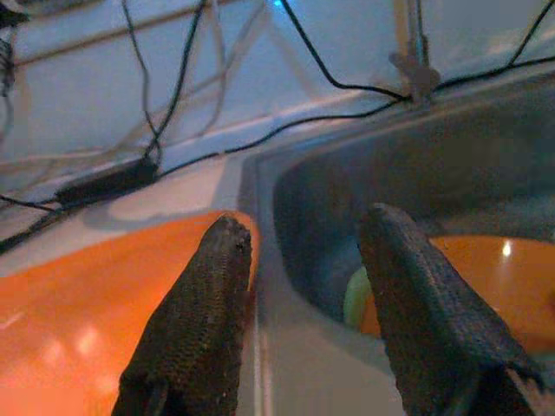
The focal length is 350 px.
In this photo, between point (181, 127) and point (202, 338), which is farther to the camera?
point (181, 127)

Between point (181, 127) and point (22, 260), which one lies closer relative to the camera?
point (22, 260)

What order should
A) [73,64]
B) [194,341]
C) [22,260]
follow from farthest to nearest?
[73,64] > [22,260] > [194,341]

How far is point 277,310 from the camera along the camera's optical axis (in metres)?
0.201

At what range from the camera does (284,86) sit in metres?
0.503

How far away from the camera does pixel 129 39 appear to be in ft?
1.461

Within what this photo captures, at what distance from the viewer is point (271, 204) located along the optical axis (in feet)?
1.140

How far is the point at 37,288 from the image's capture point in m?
0.263

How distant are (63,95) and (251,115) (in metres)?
0.258

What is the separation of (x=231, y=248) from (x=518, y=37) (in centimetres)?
60.7

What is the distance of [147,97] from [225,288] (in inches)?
18.57

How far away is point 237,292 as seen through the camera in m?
0.079

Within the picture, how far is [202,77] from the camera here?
0.485m

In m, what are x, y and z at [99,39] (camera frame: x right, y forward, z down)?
(-0.231, 0.443, -0.221)

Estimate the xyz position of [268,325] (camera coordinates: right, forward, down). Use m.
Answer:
(-0.006, 0.192, 0.062)

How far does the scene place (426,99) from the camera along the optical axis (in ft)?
1.511

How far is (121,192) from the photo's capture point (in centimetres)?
47.9

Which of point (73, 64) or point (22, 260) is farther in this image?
point (73, 64)

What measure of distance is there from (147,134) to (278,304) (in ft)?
1.268

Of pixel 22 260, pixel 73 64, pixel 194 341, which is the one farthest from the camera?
pixel 73 64

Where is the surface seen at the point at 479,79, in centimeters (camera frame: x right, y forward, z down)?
(29.2, 50.6, -19.4)

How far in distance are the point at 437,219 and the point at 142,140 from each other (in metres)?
0.436

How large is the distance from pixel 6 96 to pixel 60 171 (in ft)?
0.383
